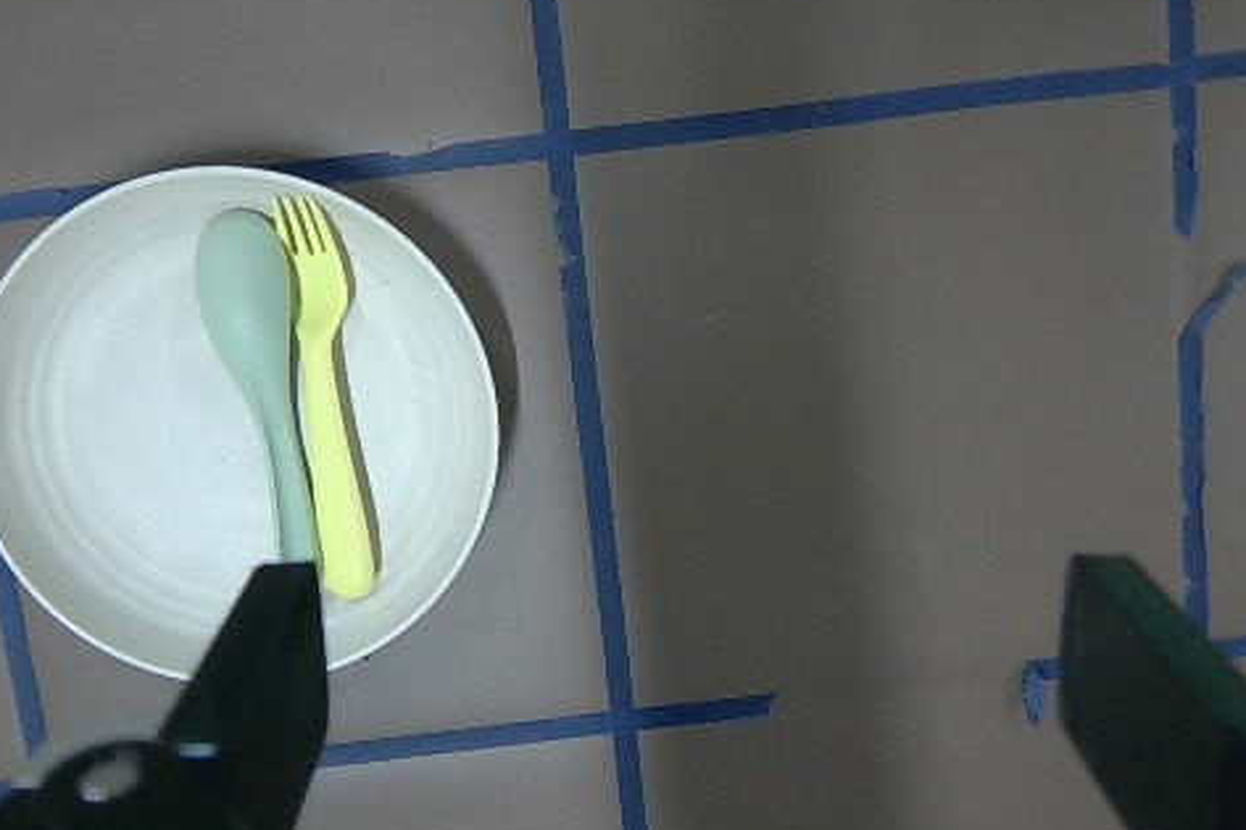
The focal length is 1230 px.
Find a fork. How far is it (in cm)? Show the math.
Pixel: (306, 233)
Edge pixels: (305, 197), (359, 597)
Size in the image = sqrt((359 - 305)^2 + (597 - 197)^2) = 404 px
Actual size ≈ 15.4 cm
Distance = focal length * actual size / size in the image = 1230 * 15.4 / 404 = 46.9 cm
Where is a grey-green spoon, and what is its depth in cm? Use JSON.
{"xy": [243, 272], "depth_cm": 45.2}
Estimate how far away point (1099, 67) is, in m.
0.467
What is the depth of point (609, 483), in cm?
49.1
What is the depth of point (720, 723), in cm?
50.7
